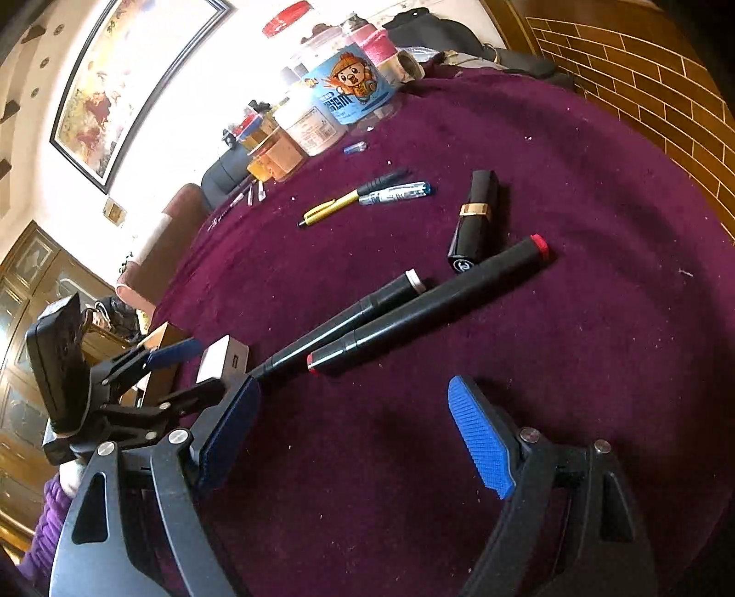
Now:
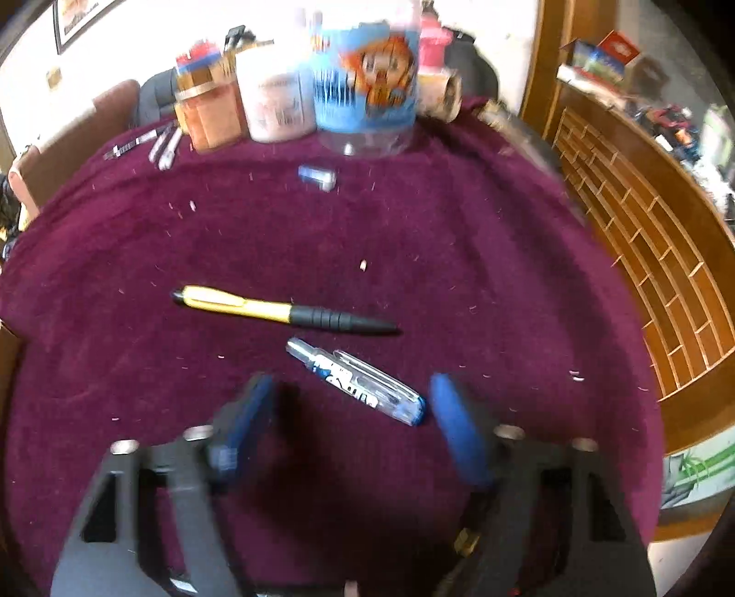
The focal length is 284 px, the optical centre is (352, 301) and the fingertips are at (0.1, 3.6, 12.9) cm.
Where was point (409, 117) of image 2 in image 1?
[387, 91]
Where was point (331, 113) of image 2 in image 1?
[344, 114]
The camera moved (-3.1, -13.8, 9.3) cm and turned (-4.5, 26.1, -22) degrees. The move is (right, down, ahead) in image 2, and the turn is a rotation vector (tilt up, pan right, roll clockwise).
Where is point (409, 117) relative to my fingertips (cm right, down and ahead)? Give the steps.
In image 1: (387, 91)
Lens distortion: too large to triangulate
Depth ≈ 21.8 cm
Right of the camera ≈ 5.2 cm
Down from the camera ≈ -16.9 cm
Offset = (right, down, depth) - fingertips = (5.2, -16.9, 21.8) - (0.1, 3.6, 12.9) = (5.1, -20.5, 8.9) cm
Between the fingers? no
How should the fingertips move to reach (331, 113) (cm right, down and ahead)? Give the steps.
In image 1: (344, 114)
Lens distortion: too large to triangulate
Depth ≈ 21.1 cm
Right of the camera ≈ -1.9 cm
Down from the camera ≈ -16.7 cm
Offset = (right, down, depth) - fingertips = (-1.9, -16.7, 21.1) - (0.1, 3.6, 12.9) = (-2.0, -20.3, 8.2) cm
Between the fingers? no
